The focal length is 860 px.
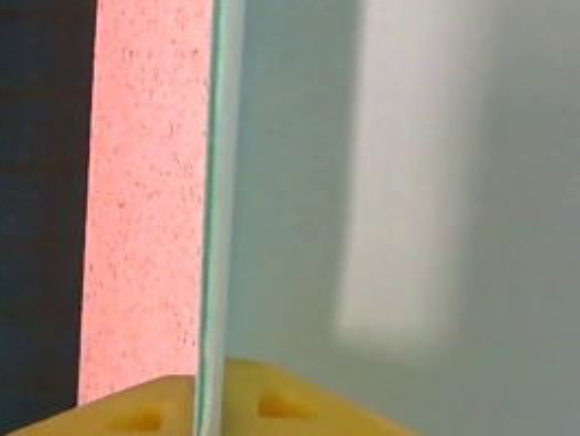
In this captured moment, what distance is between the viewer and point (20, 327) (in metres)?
0.430

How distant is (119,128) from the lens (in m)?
0.378

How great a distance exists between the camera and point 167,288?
0.342 metres

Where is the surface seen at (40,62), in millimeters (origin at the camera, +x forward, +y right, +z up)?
(390, -118, 73)

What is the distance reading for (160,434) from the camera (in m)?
0.077

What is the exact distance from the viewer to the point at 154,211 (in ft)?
1.142

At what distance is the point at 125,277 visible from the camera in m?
0.384

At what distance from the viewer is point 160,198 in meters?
0.343

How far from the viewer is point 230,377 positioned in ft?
0.293

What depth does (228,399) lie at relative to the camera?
0.274 feet
